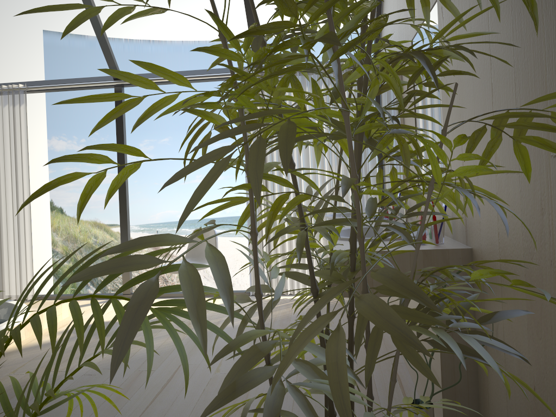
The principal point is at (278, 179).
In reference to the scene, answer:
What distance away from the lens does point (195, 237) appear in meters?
0.72

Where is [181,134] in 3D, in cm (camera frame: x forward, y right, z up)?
(1474, -295, 139)

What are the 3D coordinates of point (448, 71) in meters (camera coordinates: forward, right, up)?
(0.73, 0.26, 0.16)

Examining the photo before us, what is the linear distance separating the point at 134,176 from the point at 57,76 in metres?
3.47

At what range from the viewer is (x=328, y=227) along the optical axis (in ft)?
2.44

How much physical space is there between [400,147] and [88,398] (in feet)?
2.97

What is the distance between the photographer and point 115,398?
2.42 m

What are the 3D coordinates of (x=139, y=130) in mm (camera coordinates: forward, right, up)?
(14437, -4151, 1474)

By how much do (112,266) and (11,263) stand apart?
15.8ft

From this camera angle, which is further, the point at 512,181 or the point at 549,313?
the point at 512,181

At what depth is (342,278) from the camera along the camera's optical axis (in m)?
0.78

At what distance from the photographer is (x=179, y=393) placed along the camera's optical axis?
2449mm

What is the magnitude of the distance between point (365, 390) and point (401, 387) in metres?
0.19

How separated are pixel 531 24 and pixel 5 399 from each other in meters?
1.46

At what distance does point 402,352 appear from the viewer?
0.58 m

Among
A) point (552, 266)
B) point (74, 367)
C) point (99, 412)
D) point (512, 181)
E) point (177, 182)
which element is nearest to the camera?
point (552, 266)

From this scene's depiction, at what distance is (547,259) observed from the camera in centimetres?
118

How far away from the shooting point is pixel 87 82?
465 centimetres

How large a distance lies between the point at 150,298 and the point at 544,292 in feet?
1.23

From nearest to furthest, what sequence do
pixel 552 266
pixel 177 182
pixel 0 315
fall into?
pixel 552 266
pixel 0 315
pixel 177 182

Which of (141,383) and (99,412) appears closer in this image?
(99,412)

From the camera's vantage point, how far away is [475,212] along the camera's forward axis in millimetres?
1735

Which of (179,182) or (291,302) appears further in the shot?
(179,182)
